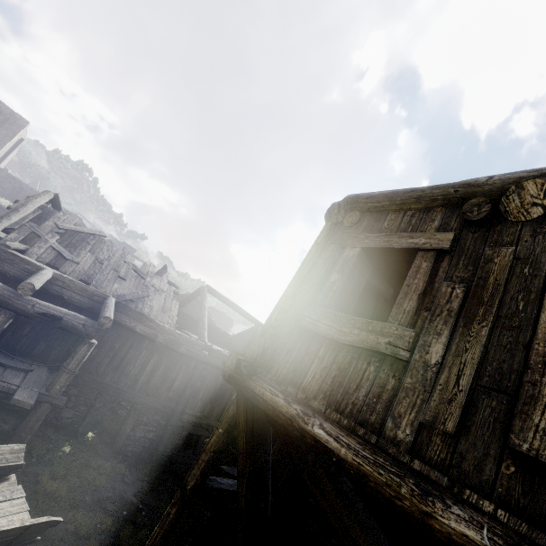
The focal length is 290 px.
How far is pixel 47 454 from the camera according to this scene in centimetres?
876

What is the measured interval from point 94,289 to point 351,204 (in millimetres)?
10876

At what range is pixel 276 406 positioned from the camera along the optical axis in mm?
2891

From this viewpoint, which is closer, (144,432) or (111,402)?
(144,432)

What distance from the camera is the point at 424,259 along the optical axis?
297cm

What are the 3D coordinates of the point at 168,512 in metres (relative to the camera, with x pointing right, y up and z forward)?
(-2.10, -4.84, 5.75)

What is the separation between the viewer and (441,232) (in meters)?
2.98

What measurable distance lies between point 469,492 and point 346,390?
1.10 m

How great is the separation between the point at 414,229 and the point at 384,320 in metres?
2.48

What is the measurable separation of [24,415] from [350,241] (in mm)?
12642

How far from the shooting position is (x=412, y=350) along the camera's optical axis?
8.26ft

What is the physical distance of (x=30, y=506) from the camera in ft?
23.0

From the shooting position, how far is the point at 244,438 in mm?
3604

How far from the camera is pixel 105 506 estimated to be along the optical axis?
8.57 m

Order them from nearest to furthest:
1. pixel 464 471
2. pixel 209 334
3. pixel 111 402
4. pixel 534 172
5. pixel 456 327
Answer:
pixel 464 471 → pixel 456 327 → pixel 534 172 → pixel 111 402 → pixel 209 334

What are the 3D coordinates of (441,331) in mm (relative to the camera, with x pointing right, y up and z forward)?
(1430, -497, 2435)

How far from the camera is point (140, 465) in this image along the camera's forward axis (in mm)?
11276

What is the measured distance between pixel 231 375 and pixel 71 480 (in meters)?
9.10

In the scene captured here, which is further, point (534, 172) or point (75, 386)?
point (75, 386)

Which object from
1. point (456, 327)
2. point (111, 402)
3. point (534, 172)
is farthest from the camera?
point (111, 402)

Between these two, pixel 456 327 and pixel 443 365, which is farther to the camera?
pixel 456 327

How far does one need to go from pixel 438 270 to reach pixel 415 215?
90cm

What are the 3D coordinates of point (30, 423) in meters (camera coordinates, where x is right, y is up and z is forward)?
(-7.05, -4.36, 8.33)
